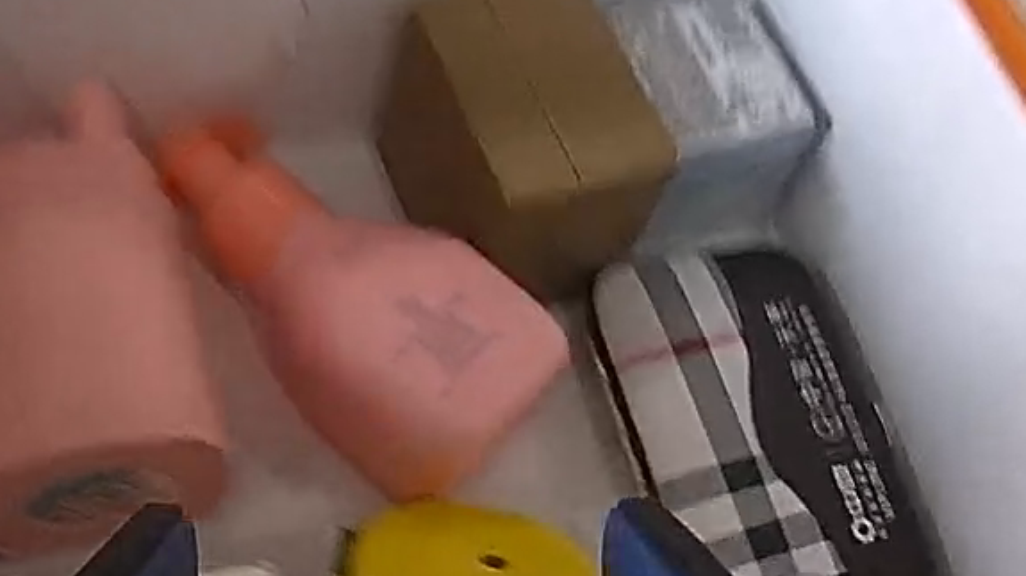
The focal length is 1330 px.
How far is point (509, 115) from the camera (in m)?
0.281
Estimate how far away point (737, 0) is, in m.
0.324
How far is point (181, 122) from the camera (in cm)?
30.2
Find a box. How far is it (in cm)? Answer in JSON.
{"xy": [520, 139], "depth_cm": 27.9}
